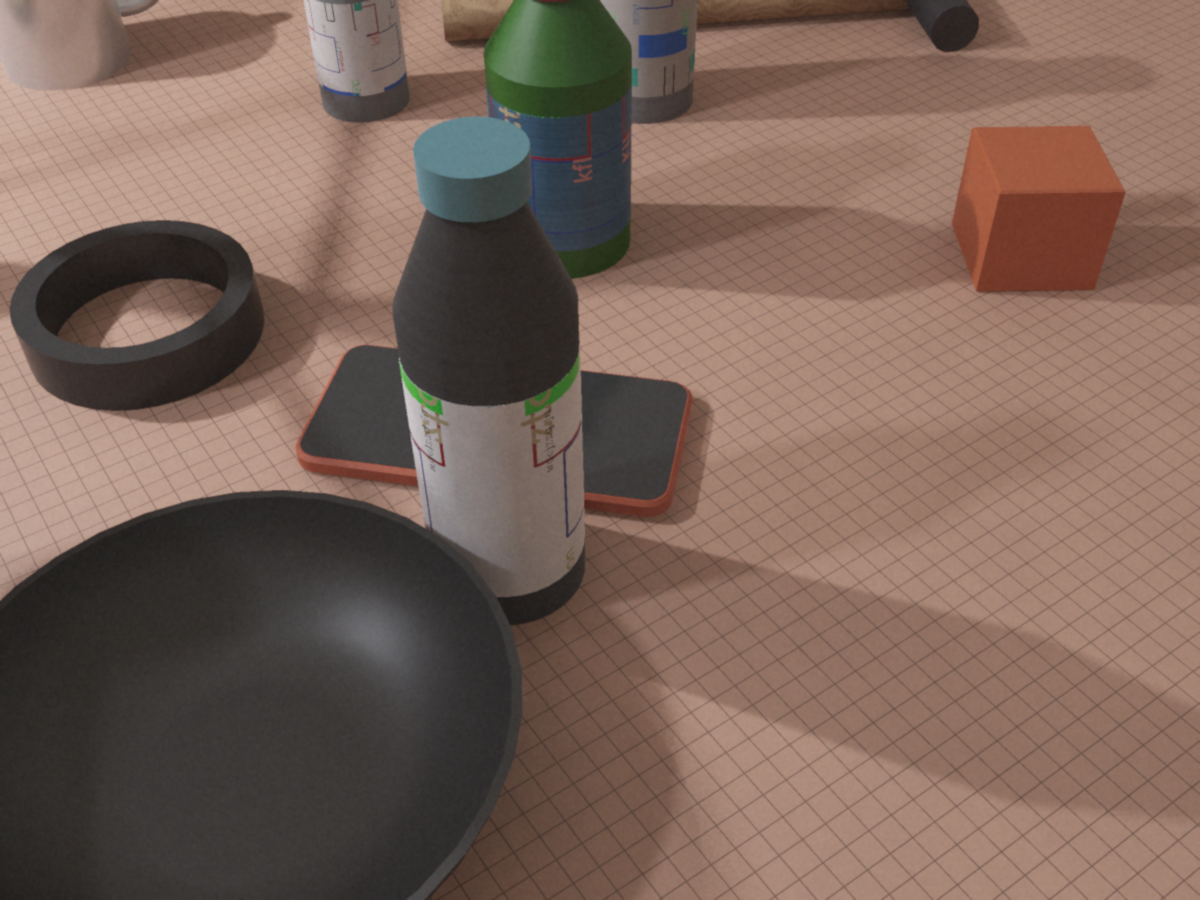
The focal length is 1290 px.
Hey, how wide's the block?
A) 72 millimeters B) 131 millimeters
A
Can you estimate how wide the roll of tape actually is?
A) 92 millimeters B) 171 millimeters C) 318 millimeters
A
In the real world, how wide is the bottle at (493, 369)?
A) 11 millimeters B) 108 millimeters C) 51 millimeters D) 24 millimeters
C
